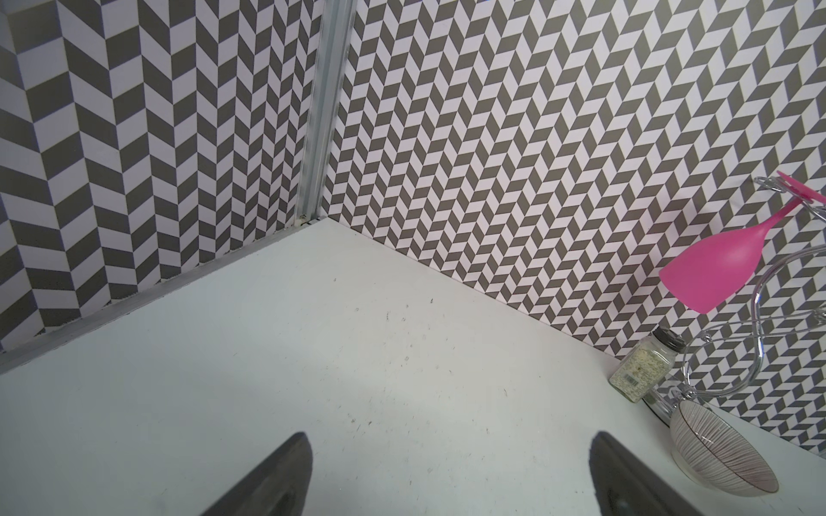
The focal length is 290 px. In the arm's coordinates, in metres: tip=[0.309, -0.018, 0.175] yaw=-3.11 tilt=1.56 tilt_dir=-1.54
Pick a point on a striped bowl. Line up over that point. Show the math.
Striped bowl: at (738, 477)
Spot straight below the gripper: below the image
Gap right in the image ≈ 0.401 m
Gap up in the image ≈ 0.131 m
Image right, in the arm's axes = (cos(yaw), sin(yaw)) = (cos(-3.11), sin(-3.11)) = (-1.000, -0.032)
Image up, in the arm's axes = (-sin(yaw), cos(yaw)) = (0.032, -1.000)
Move = gap right × image right + gap up × image up = 0.401 × (-1.000, -0.032) + 0.131 × (0.032, -1.000) = (-0.397, -0.144) m
New position = tip + move = (0.309, -0.018) + (-0.397, -0.144) = (-0.088, -0.162) m
Distance to move = √((-0.397)² + (-0.144)²) = 0.422 m
Lined up before the move (within 0.02 m)? 0.422 ≥ 0.02, so no
